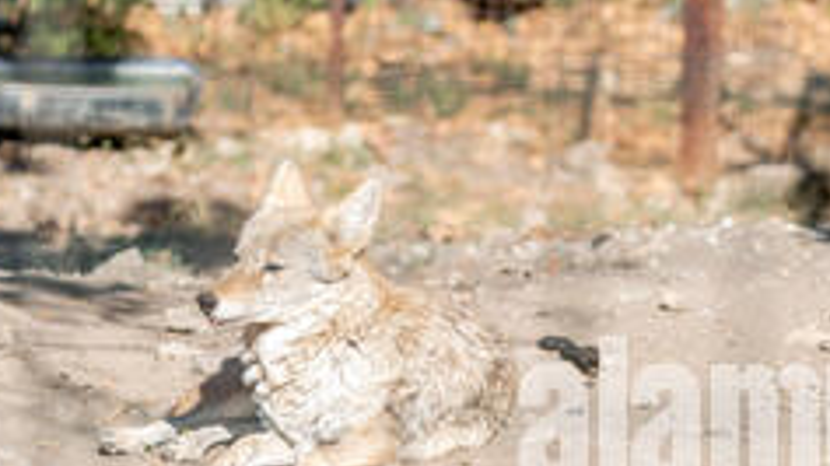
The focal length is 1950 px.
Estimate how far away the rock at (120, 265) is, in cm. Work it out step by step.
Endpoints: (87, 273), (145, 277)
Physical span ~ 26.2 cm
Span in pixels = sqrt((145 - 87)**2 + (277 - 273)**2) = 58 px
Distance = focal length * physical span / span in pixels = 1950 * 26.2 / 58 = 880.9 cm
